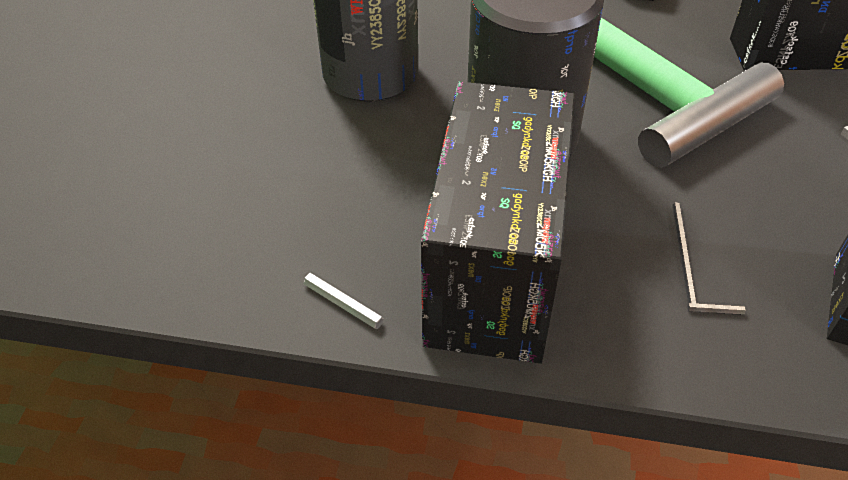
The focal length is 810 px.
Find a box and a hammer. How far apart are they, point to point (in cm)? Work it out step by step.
Box: at (497, 222), depth ≈ 37.1 cm
Hammer: at (684, 96), depth ≈ 53.0 cm
Offset across the image ≈ 16.1 cm
Depth offset = 53.0 − 37.1 = 15.9 cm
Distance = √(offset across the image² + depth offset²) = √(16.1² + 15.9²) = 22.6 cm
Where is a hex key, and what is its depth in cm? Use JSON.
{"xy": [689, 276], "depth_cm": 45.3}
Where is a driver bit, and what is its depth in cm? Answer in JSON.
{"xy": [343, 301], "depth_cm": 44.0}
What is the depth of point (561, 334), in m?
0.43
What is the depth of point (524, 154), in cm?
40.0
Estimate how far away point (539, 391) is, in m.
0.41
